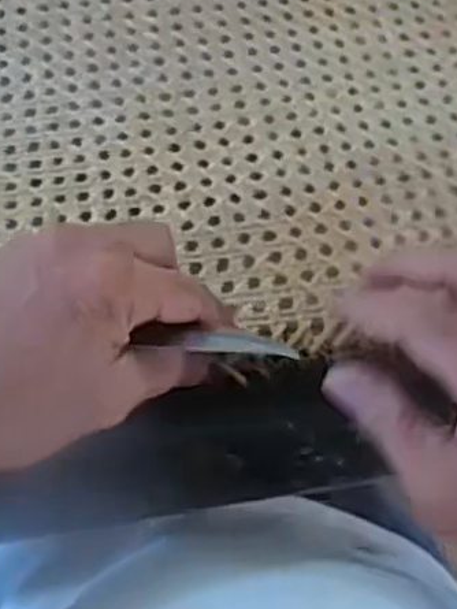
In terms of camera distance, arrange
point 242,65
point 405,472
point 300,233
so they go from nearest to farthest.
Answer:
point 405,472 < point 300,233 < point 242,65

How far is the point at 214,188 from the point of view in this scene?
0.428 metres

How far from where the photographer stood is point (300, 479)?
1.334 feet

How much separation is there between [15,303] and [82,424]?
2.01 inches

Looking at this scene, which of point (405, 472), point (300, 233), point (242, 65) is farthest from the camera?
point (242, 65)

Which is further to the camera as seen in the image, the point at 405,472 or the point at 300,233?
the point at 300,233

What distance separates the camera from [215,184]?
16.90 inches

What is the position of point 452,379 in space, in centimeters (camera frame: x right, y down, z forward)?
(8.6, 2.9, 32.1)

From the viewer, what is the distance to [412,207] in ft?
1.400

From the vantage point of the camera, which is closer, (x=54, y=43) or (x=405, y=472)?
(x=405, y=472)

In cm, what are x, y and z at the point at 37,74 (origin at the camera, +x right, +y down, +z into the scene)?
(-10.6, -12.8, 46.4)

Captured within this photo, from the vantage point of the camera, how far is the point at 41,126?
1.468ft

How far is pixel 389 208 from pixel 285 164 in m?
0.059

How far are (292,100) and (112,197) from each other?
114 mm

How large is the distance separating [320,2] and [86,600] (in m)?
0.347

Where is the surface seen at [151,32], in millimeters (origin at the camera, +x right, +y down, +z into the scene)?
(-44, -155, 473)

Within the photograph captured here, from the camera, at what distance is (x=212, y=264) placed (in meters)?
0.408

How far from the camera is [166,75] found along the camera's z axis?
18.07 inches

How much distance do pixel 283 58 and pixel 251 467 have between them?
0.742 feet

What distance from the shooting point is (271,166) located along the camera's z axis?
0.435 metres

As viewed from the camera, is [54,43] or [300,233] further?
[54,43]

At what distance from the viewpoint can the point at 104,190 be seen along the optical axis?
0.425m

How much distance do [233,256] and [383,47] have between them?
6.42 inches
